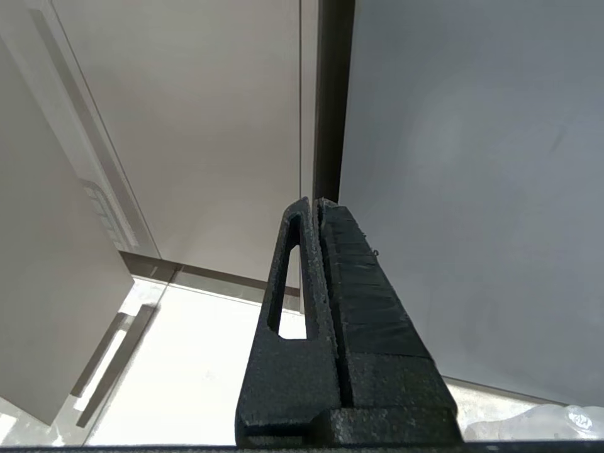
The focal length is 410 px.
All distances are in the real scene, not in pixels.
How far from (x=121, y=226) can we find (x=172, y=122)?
1.119 feet

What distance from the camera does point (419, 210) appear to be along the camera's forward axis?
1.588 ft

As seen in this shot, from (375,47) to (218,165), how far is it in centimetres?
33.0

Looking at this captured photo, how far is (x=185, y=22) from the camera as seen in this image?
45.9 cm

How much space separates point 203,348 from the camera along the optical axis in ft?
2.779

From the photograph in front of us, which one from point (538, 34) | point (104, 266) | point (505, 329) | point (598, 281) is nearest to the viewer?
point (538, 34)

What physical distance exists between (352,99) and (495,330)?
1.414ft

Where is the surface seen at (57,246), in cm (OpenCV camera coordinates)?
(-39.7, 3.2, 63.4)

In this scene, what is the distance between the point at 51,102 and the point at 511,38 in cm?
61.6

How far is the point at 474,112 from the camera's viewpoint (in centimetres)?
37.7

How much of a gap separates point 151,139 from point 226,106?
15.5 cm

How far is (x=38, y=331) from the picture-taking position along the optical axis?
25.22 inches

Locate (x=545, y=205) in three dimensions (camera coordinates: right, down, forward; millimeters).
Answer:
(251, -22, 430)

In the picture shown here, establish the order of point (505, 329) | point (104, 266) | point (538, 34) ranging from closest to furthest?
point (538, 34) → point (505, 329) → point (104, 266)

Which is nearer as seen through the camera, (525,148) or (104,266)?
(525,148)

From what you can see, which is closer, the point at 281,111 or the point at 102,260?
the point at 281,111

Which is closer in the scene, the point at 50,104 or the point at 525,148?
the point at 525,148

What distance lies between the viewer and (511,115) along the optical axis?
1.213 ft

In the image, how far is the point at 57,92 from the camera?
0.584m

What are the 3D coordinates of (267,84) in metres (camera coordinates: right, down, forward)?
(-0.044, -0.174, 0.499)

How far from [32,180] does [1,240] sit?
0.297 ft

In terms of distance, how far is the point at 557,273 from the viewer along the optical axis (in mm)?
496

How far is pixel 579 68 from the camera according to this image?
327 millimetres
